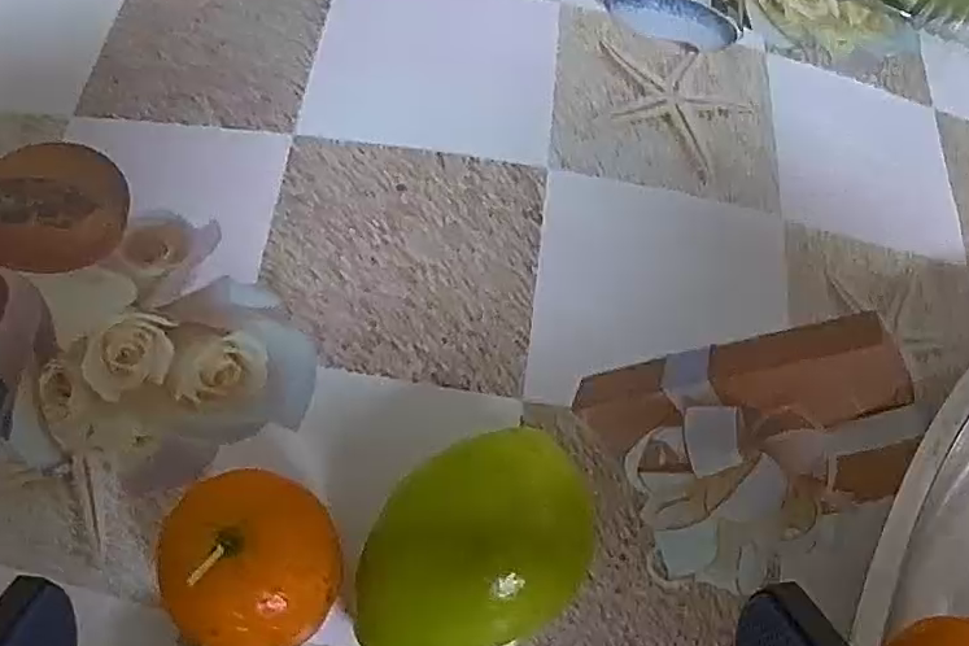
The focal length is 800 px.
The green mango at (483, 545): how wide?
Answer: About 5.1 centimetres
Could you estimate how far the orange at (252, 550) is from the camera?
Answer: About 14.2 centimetres
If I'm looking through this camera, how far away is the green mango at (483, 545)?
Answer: About 13.8 centimetres
